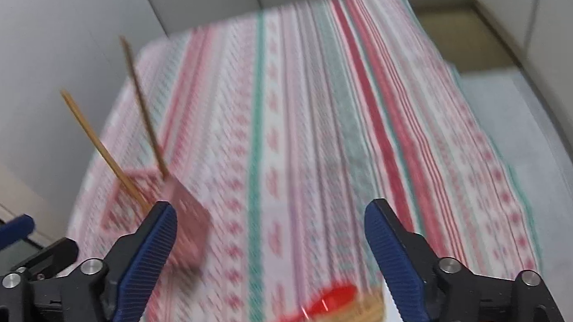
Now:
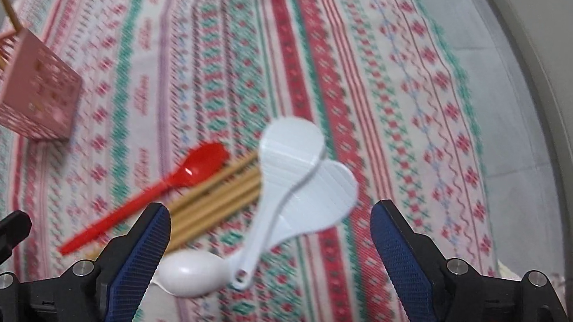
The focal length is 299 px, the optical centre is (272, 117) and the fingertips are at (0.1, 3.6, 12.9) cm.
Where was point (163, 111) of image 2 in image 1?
[298, 255]
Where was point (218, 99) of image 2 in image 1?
[346, 247]
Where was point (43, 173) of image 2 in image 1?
[169, 294]
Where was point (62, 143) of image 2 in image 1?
[192, 271]
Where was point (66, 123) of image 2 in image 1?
[197, 254]
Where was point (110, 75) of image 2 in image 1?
[241, 216]
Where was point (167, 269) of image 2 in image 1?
out of view
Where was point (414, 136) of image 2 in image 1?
[494, 265]
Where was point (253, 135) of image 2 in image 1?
[376, 275]
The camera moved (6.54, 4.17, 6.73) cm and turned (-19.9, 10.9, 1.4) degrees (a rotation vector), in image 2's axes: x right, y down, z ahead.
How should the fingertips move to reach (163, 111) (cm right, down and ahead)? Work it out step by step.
Match in image 1: (298, 255)
Lens distortion: too large to triangulate
Depth by eye ≈ 24.8 cm
Right of the camera ≈ -9.4 cm
Down from the camera ≈ -0.5 cm
Offset = (right, down, depth) − fingertips = (-9.4, -0.5, 24.8) − (0.1, 3.6, 12.9) = (-9.5, -4.1, 11.9) cm
Between the fingers? no
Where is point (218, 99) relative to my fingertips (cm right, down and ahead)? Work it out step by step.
Match in image 1: (346, 247)
Lens distortion: too large to triangulate
Depth by eye ≈ 24.7 cm
Right of the camera = (x − centre x) × depth / focal length = (218 − 272) × 24.7 / 299 = -4.5 cm
Down from the camera = (y − centre y) × depth / focal length = (99 − 117) × 24.7 / 299 = -1.5 cm
Offset = (right, down, depth) − fingertips = (-4.5, -1.5, 24.7) − (0.1, 3.6, 12.9) = (-4.6, -5.1, 11.8) cm
Between the fingers? no
